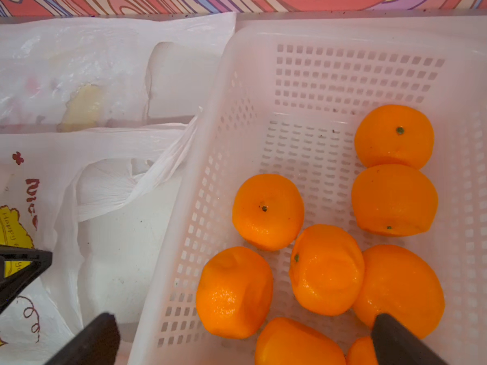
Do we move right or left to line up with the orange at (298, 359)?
right
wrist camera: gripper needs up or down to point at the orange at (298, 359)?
down
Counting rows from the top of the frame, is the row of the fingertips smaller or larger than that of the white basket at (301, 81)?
larger
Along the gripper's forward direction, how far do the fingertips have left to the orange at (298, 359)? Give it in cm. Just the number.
6.5
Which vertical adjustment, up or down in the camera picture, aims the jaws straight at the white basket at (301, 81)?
up
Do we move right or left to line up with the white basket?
right
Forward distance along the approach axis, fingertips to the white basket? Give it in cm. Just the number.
27.7
